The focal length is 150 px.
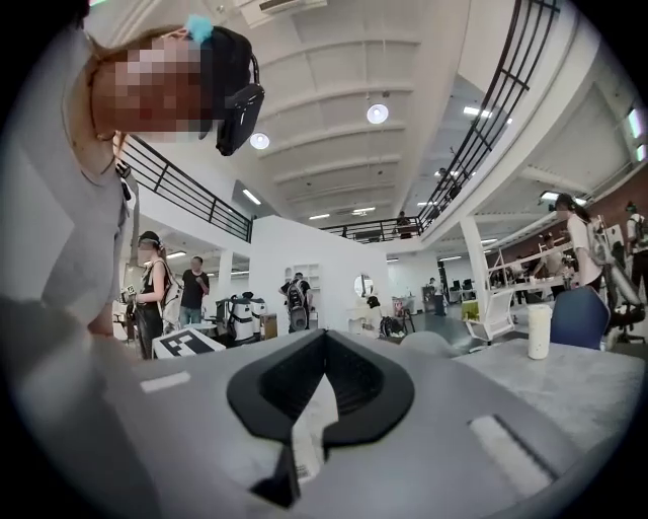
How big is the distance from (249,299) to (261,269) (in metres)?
1.029

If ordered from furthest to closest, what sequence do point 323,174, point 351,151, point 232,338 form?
point 323,174
point 351,151
point 232,338

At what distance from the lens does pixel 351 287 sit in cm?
356.7

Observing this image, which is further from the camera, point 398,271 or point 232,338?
point 398,271

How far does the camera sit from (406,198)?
19.560ft

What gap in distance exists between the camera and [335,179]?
6329 millimetres

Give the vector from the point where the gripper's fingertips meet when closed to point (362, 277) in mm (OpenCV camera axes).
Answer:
(849, 482, 3513)

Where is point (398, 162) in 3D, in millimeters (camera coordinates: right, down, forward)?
(2900, -3817, 5437)

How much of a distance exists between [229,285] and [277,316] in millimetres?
1478

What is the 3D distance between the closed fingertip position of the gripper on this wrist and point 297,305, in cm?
276.5

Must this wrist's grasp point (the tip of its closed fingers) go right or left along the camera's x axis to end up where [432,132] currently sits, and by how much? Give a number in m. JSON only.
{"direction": "right", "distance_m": 2.785}

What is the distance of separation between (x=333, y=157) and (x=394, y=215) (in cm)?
445.6

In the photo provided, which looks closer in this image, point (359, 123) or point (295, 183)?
point (359, 123)

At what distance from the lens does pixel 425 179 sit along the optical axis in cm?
579.4

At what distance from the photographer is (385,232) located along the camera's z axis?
18.727ft

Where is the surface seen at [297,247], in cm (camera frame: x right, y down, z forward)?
(-83.4, -19.6, 405.5)

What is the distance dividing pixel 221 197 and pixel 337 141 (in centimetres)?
425.5

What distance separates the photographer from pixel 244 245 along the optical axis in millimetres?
4212

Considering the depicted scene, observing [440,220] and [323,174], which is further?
[323,174]

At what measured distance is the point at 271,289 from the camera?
386.7 cm

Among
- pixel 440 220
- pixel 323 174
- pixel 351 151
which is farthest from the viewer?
pixel 323 174

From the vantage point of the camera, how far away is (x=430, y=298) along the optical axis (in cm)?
491.9

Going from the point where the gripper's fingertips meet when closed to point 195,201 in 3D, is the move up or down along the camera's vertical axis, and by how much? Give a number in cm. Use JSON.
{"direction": "up", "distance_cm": 133.2}

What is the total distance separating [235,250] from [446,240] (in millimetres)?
6450

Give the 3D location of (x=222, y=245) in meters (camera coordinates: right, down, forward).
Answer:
(-2.668, -0.234, 3.401)

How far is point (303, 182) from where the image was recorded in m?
6.401

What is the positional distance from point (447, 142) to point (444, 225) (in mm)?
3577
